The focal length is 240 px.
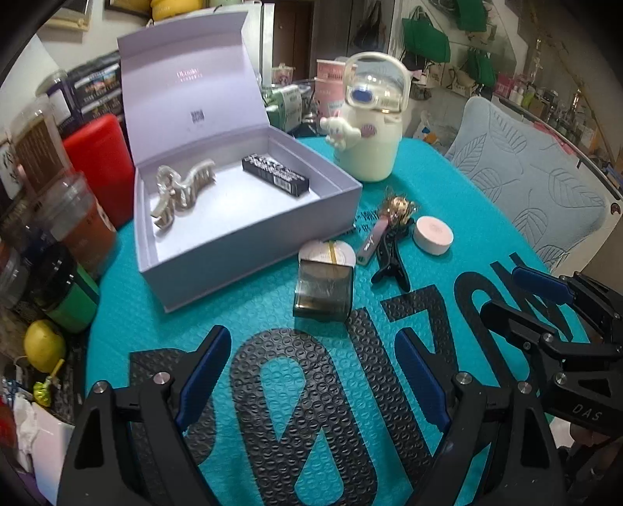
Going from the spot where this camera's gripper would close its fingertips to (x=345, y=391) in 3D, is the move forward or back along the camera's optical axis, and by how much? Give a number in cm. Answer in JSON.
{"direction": "forward", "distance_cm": 2.8}

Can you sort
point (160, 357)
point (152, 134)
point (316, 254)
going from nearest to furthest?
1. point (160, 357)
2. point (316, 254)
3. point (152, 134)

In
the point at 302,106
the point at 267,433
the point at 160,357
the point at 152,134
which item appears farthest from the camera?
the point at 302,106

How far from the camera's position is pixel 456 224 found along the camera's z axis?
297 millimetres

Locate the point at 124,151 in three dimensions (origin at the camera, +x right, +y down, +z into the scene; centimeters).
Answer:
(-25.0, -15.0, 22.2)

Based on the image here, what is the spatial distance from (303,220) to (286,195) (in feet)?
0.334

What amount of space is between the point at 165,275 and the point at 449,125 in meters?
2.430

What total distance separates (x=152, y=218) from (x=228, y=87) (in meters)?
0.235

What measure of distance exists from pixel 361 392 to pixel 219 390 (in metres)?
0.106

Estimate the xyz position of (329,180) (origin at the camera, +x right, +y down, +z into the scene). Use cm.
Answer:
(2.3, -9.7, 27.0)

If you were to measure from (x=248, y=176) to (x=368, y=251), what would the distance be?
210 millimetres

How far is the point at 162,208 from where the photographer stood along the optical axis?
9.00 inches

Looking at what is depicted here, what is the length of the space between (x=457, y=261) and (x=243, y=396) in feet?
0.875

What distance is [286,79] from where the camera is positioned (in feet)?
2.139

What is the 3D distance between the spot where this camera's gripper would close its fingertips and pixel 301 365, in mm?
59

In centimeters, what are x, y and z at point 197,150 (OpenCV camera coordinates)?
(-16.7, -16.7, 29.6)

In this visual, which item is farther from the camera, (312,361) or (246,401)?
(312,361)

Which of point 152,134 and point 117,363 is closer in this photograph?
point 117,363

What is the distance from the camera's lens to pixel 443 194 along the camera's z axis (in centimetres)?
34.5

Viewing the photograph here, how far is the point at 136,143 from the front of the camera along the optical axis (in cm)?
24.3

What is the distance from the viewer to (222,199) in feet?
0.952

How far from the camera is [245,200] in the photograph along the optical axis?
29.0 cm

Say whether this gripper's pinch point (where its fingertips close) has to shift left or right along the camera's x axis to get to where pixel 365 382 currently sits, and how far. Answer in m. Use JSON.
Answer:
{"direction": "right", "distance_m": 0.043}

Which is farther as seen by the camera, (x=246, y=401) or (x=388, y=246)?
(x=388, y=246)

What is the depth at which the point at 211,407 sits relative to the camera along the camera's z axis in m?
0.142

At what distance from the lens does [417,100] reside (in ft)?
5.282

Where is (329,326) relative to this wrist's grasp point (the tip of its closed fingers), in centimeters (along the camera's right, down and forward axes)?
(1.6, 1.8, 6.2)
